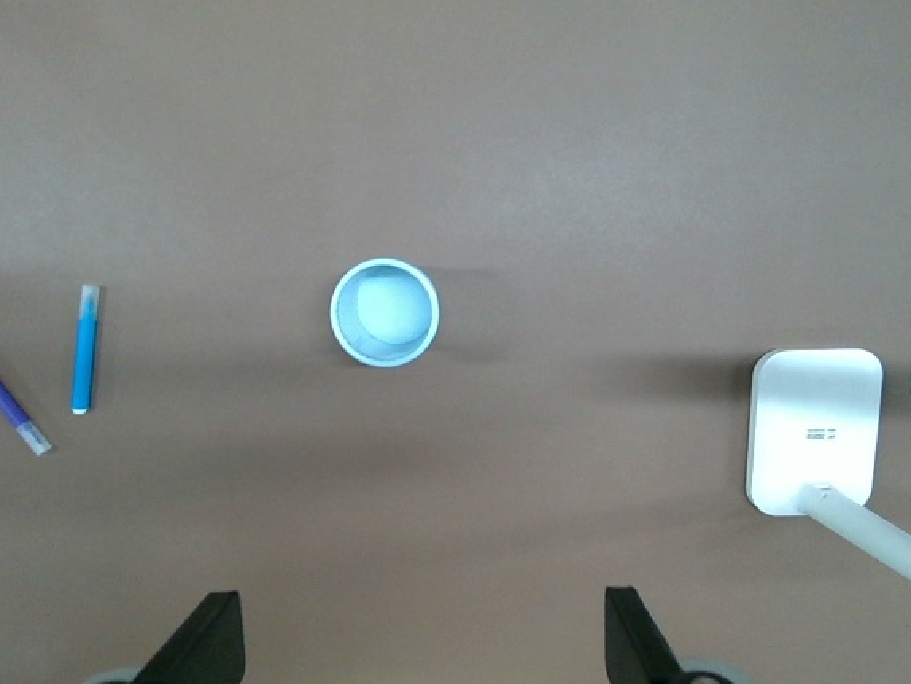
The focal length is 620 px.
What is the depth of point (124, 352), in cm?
62.1
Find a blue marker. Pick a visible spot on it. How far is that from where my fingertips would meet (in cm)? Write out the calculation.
Where the fingertips would meet: pixel (424, 598), depth ≈ 16.4 cm
Blue marker: pixel (91, 293), depth ≈ 60.7 cm
Ahead = object depth - fingertip depth = 60.7 - 16.4 = 44.3 cm
Right of the fingertips ≈ -36.0 cm
Down from the fingertips ≈ -14.1 cm
Straight-line distance = √(ahead² + right² + down²) = √(44.3² + (-36.0)² + (-14.1)²) = 58.8 cm
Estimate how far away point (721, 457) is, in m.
0.623
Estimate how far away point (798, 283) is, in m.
0.590
